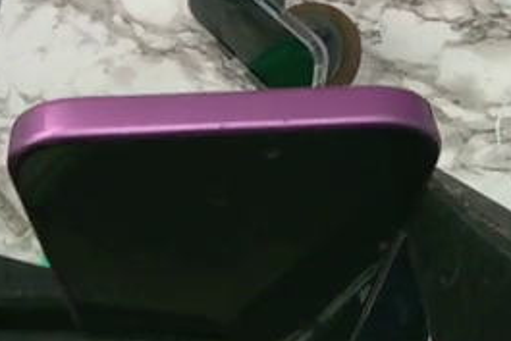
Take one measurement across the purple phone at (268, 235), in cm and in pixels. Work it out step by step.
Physical size ~ 6.8 cm
Edges: (42, 244), (401, 230)
Size in pixels = sqrt((401 - 42)**2 + (244 - 230)**2) = 359 px
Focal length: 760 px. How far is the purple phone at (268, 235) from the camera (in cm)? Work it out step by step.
Distance = focal length * physical size / size in pixels = 760 * 6.8 / 359 = 14.4 cm
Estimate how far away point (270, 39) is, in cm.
51.5
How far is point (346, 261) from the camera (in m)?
0.154
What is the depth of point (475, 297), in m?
0.110
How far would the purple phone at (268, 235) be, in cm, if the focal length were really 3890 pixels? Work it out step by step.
Distance = focal length * physical size / size in pixels = 3890 * 6.8 / 359 = 73.7 cm
